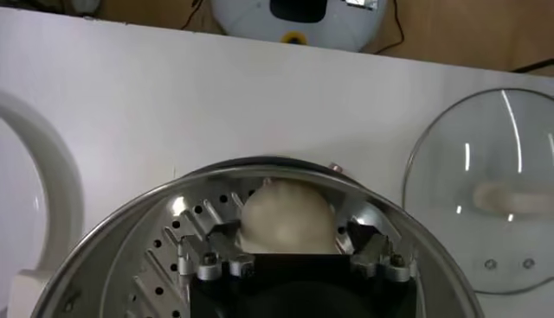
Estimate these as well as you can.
pixel (122, 140) z-depth: 0.378 m.
pixel (323, 74) z-depth: 0.384 m.
pixel (231, 43) z-depth: 0.379 m.
